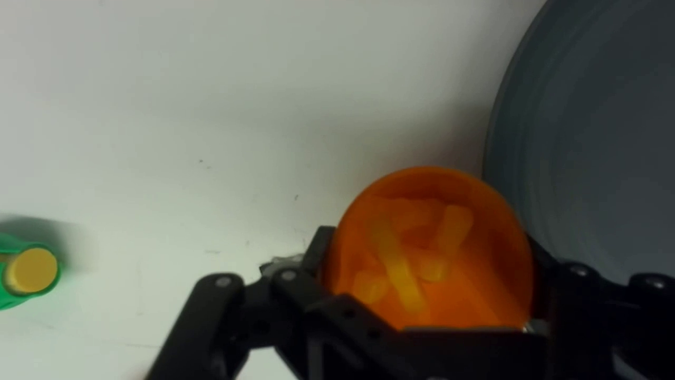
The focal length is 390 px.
Input: Determine whether the content at pixel (400,274) or point (159,291) is closer to the camera.
Output: content at pixel (400,274)
Input: I'd like the distance from the camera to point (52,237). Use inches.
Output: 9.7
Input: Need the closer of point (482,88) and point (180,178) to the camera.
Output: point (482,88)
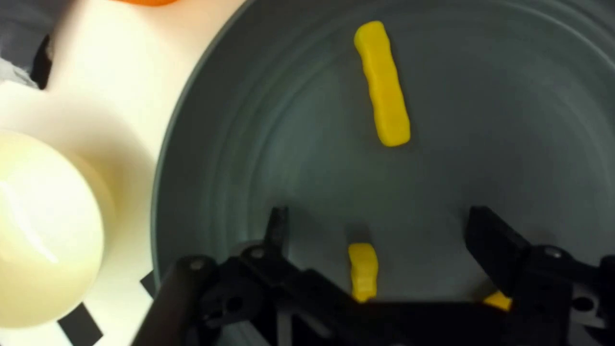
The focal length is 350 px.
Input: I'd like the distance from the camera to point (463,64). Use inches.
Output: 6.2
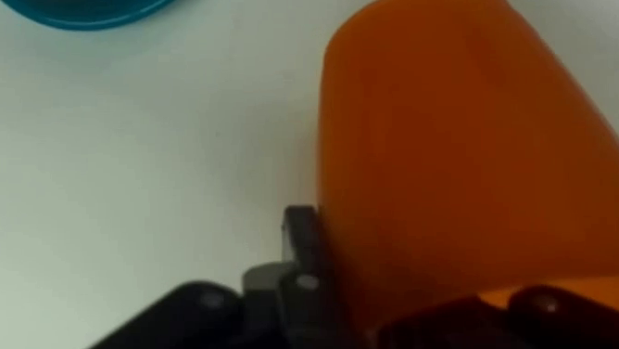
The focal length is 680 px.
Input: I'd like the distance from the camera to the small bright orange plastic cup at pixel (478,155). Use inches.
Output: 5.5
